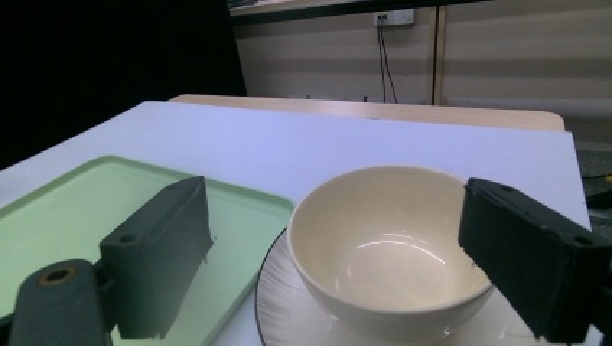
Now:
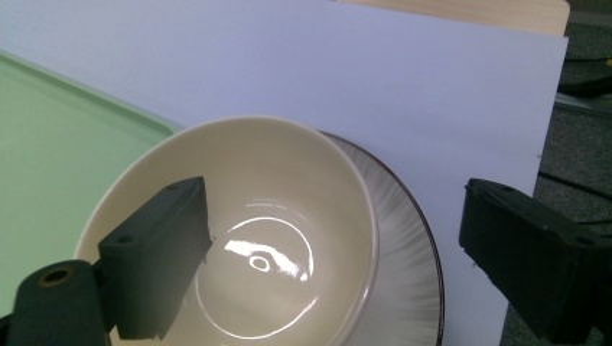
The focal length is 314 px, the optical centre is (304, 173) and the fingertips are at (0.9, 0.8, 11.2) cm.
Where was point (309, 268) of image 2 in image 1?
[439, 277]
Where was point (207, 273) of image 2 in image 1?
[348, 284]
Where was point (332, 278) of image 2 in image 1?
[457, 281]
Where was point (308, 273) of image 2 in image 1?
[438, 279]
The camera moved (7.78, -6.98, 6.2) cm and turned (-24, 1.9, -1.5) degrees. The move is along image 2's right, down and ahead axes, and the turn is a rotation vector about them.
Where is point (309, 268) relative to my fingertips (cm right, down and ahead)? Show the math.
In image 1: (439, 277)
Lens distortion: small
Corrected for the turn = (439, 277) rotated by (24, -1.9, 1.5) degrees = (420, 144)
Parallax in y = 144 - 268 = -124 px
Pixels from centre = 144 - 173 = -29 px
Depth = (focal length * move down - pixels from centre * move ahead) / parallax = (314 * (-6.98) - (-29) * 6.2) / (-124) = (-2191.72 - (-179.8)) / (-124) = -2011.92 / (-124) = 16.2 cm
Right of the camera = (x - centre x) * depth / focal length = (309 - 304) * 16.2 / 314 = 0.3 cm
Down from the camera = (y - centre y) * depth / focal length = (268 - 173) * 16.2 / 314 = 4.9 cm
From the fingertips = (right, down, depth) - fingertips = (0.3, 4.9, 16.2) - (0.9, 0.8, 11.2) = (-0.6, 4.1, 5.0) cm
Between the fingers? no
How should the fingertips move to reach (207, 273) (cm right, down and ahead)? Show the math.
In image 1: (348, 284)
Lens distortion: small
Corrected for the turn = (348, 284) rotated by (24, -1.9, 1.5) degrees = (334, 149)
Parallax in x = 334 - 207 = 127 px
Pixels from centre = 334 - 304 = 30 px
Depth = (focal length * move right - pixels from centre * move ahead) / parallax = (314 * 7.78 - 30 * 6.2) / 127 = (2442.92 - 186) / 127 = 2256.92 / 127 = 17.8 cm
Right of the camera = (x - centre x) * depth / focal length = (207 - 304) * 17.8 / 314 = -5.5 cm
Down from the camera = (y - centre y) * depth / focal length = (273 - 173) * 17.8 / 314 = 5.7 cm
From the fingertips = (right, down, depth) - fingertips = (-5.5, 5.7, 17.8) - (0.9, 0.8, 11.2) = (-6.4, 4.9, 6.6) cm
Between the fingers? no
